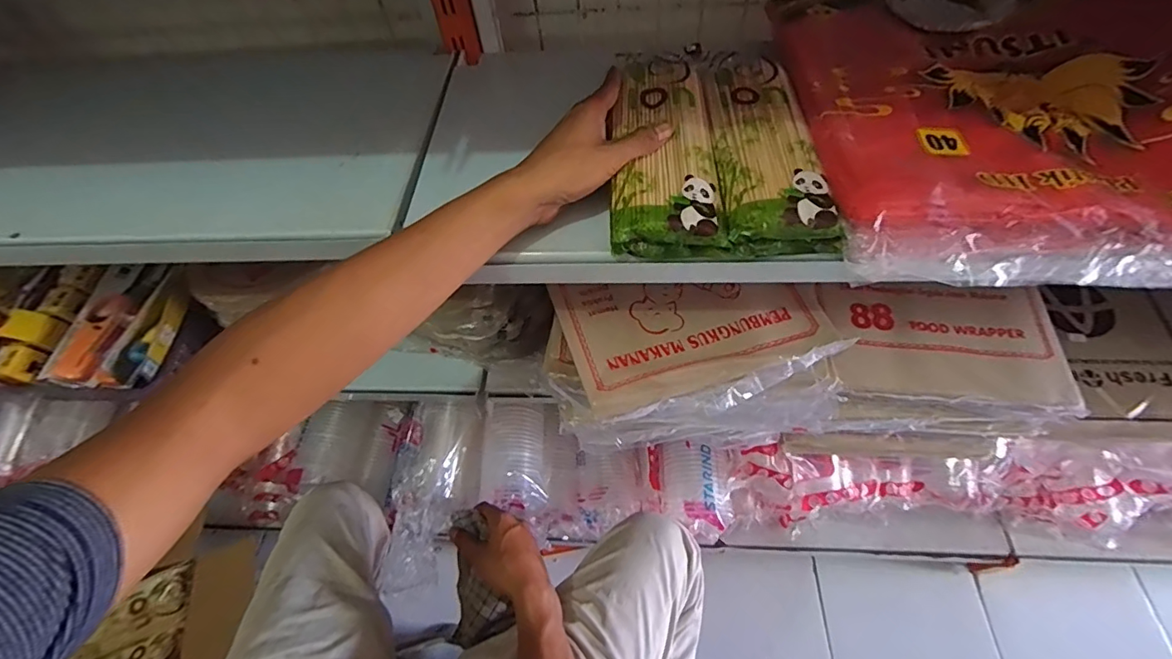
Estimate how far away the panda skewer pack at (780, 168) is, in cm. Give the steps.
Endpoints: (753, 56), (790, 254)
Real size ≈ 17.5 cm
Size in the image = √((790 − 753)² + (254 − 56)²) = 201 px
Focal length ≈ 500 px
Depth = focal length × real size / size in the image = 500 × 17.5 / 201 = 43.5 cm
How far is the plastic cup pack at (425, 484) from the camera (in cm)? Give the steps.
Endpoints: (445, 397), (424, 583)
Real size ≈ 27.6 cm
Size in the image = √((445 − 424)² + (583 − 397)²) = 187 px
Depth = focal length × real size / size in the image = 500 × 27.6 / 187 = 73.8 cm
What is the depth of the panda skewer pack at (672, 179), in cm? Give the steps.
Endpoints: (670, 57), (673, 261)
Real size ≈ 17.6 cm
Size in the image = √((673 − 670)² + (261 − 57)²) = 204 px
Depth = focal length × real size / size in the image = 500 × 17.6 / 204 = 43.1 cm
